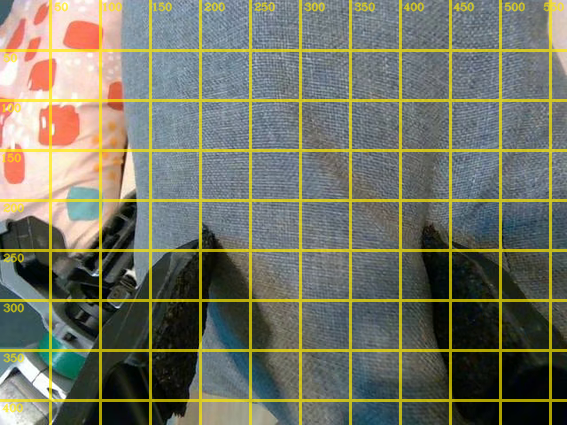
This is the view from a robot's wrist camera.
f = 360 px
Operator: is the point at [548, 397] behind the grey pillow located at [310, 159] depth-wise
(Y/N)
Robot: N
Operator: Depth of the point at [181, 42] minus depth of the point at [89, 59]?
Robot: around -44.5 centimetres
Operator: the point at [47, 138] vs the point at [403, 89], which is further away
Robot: the point at [47, 138]
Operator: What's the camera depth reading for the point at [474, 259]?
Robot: around 8.1 centimetres
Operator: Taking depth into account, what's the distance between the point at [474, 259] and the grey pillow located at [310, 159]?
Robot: around 4.4 centimetres
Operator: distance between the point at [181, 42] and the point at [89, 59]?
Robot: around 55.2 centimetres
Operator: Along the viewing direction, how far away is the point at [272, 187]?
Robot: around 9.3 centimetres
